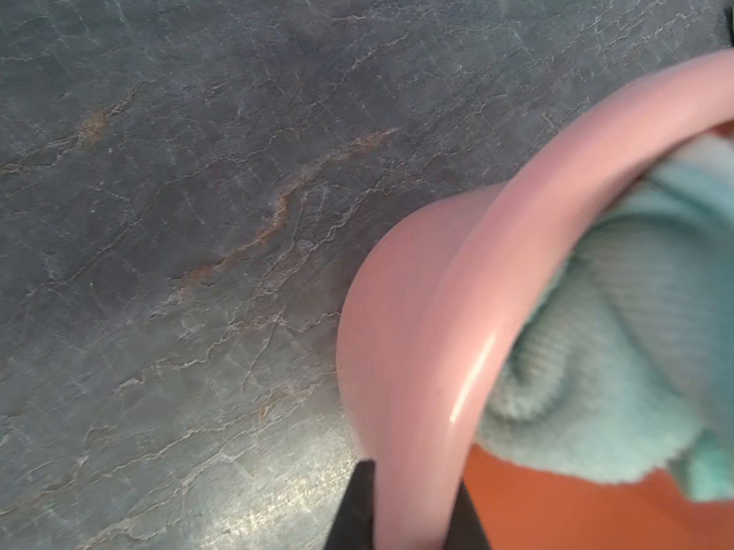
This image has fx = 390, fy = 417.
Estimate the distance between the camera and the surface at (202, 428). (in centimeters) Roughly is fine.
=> 25
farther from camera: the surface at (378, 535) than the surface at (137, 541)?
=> no
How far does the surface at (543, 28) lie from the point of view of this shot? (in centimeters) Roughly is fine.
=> 31
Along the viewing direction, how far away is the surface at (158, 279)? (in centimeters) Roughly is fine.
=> 24
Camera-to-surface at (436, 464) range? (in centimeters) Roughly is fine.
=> 6
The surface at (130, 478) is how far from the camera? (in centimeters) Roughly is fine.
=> 24
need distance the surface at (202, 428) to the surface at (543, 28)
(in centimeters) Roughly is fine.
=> 37
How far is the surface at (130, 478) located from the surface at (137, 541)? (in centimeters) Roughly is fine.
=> 3
